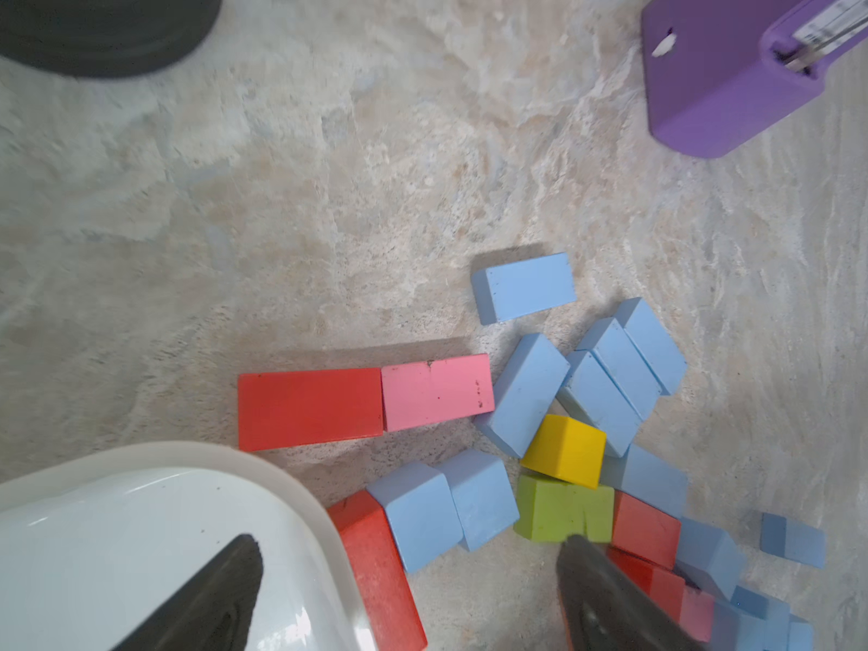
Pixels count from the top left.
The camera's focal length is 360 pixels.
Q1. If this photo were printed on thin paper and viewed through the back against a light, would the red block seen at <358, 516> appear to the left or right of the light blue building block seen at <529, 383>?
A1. right

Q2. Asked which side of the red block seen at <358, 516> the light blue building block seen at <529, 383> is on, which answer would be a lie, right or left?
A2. left

